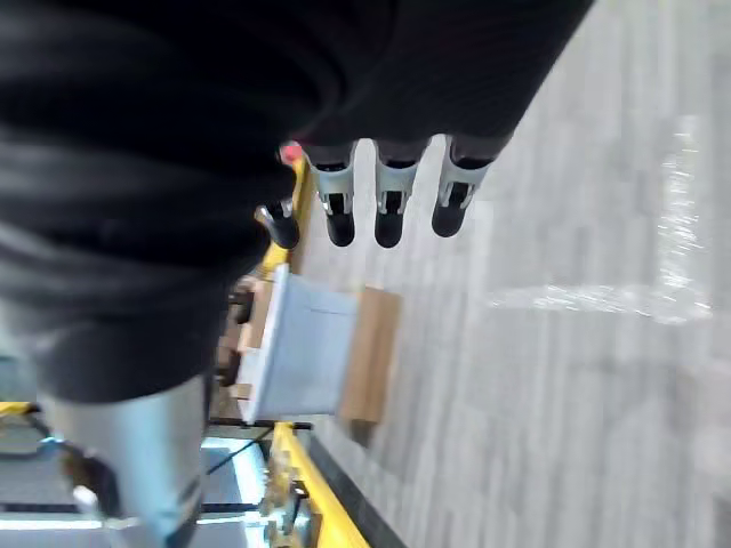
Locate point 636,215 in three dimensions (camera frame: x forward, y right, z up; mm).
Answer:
(647, 523, 136)

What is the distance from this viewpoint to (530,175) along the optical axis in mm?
898

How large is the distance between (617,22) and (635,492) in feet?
3.059

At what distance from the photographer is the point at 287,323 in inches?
47.41

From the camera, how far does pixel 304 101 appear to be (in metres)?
0.072

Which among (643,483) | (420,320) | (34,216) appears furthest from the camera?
(420,320)

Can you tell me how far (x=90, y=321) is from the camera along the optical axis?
101 millimetres

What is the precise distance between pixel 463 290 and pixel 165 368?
100.6cm

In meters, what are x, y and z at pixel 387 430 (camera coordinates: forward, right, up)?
(1.269, 0.137, -0.504)

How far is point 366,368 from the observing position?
1315 mm

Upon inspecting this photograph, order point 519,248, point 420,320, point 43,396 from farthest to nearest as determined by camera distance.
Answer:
point 420,320, point 519,248, point 43,396

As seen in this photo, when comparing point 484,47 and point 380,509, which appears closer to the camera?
point 484,47

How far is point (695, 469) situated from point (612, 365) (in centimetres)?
18.5

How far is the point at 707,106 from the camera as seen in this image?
22.50 inches

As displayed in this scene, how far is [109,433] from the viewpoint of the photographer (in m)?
0.140

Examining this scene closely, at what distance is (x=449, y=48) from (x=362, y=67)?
0.018 meters

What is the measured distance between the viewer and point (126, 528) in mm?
179

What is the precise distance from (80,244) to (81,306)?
0.016m

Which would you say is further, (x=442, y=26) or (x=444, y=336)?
(x=444, y=336)

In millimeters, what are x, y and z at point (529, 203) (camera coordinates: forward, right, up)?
(883, 445, 213)

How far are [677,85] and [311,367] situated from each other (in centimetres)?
113.9

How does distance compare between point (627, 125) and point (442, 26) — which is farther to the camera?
point (627, 125)

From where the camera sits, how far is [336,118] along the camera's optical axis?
93 millimetres
